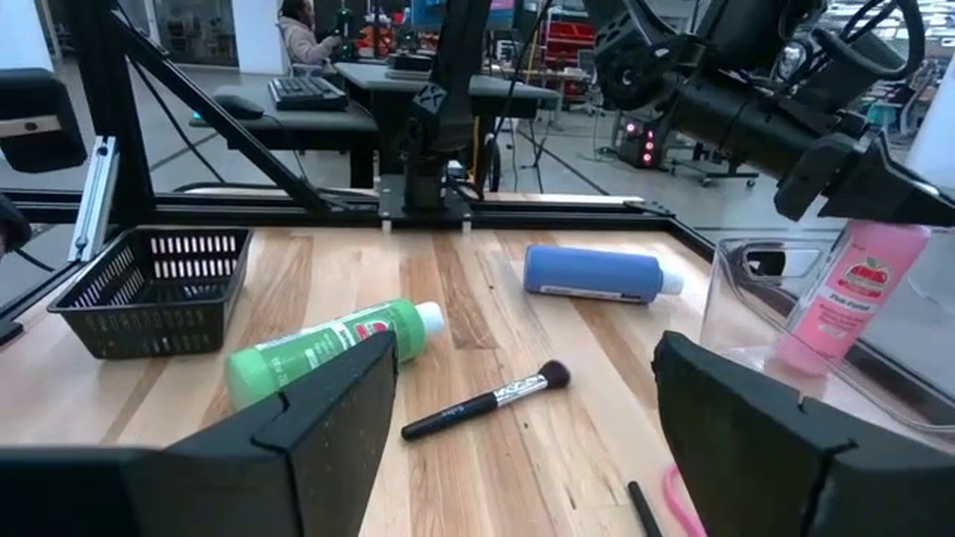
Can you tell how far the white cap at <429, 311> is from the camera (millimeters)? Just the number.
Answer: 397
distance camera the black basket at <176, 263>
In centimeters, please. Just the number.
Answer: 47.0
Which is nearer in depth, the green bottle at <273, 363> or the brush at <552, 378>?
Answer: green bottle
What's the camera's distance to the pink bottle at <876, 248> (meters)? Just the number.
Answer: 0.342
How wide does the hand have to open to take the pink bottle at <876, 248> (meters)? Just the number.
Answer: 0.047
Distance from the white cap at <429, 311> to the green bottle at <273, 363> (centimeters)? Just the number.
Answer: 13.0
